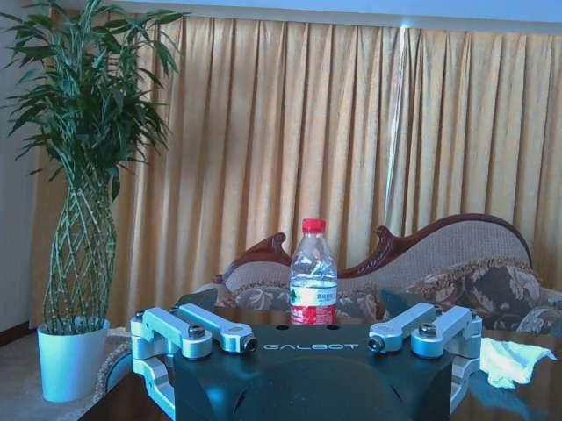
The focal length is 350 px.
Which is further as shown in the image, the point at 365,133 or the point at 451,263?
the point at 365,133

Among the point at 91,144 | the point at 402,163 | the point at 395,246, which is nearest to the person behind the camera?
the point at 91,144

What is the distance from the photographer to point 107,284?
6.059 ft

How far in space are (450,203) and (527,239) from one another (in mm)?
578

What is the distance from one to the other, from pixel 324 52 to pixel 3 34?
204.8 centimetres

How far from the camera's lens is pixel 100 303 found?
183.3cm

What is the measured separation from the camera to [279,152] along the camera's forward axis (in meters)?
2.452

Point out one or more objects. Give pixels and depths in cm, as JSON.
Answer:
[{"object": "scrap", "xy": [514, 362], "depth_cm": 47.0}, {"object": "bottle", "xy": [314, 280], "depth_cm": 46.1}, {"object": "white pot", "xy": [70, 360], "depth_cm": 169.0}]

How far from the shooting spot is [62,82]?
1.646 m

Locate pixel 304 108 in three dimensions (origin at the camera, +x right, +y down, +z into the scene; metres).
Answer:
(0.148, -0.755, 2.438)

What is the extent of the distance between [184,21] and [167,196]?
1246mm

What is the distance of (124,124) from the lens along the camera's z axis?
1.725m

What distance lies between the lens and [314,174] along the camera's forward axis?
7.918ft

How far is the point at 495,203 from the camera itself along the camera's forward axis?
2418 millimetres

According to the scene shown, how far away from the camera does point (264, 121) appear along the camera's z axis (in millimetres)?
2447

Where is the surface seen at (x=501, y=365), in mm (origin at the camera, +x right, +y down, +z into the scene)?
(301, 207, 473)

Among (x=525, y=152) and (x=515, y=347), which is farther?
(x=525, y=152)

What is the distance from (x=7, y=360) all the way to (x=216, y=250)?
55.33 inches
